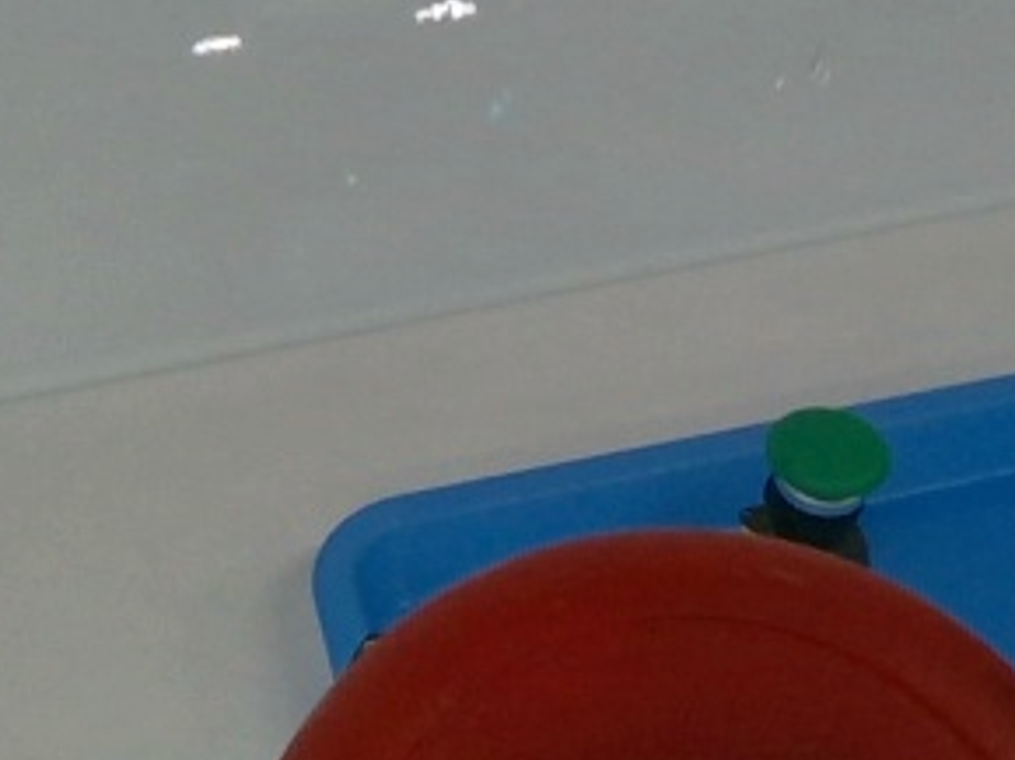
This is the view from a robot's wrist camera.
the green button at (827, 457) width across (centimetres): 3.7
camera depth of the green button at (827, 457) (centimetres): 43.0
